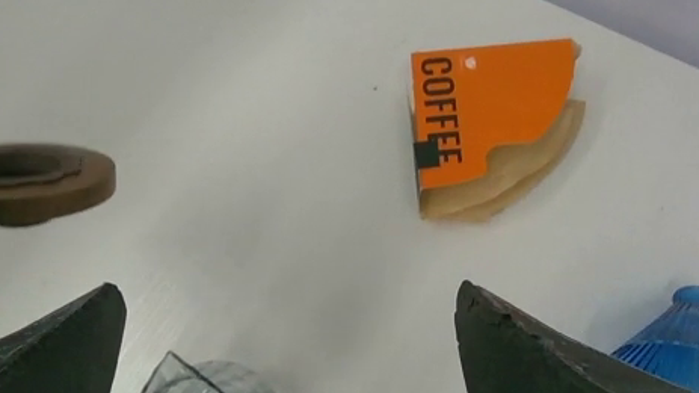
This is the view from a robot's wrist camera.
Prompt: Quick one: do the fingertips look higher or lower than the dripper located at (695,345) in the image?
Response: Higher.

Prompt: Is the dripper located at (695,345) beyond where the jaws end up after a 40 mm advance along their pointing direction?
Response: Yes.

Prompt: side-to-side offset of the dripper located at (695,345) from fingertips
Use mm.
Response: 266 mm right.

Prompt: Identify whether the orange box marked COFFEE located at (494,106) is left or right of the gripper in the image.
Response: Right.

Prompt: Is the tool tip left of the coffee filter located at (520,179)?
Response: Yes.

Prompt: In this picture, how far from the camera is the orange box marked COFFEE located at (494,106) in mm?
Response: 459 mm.

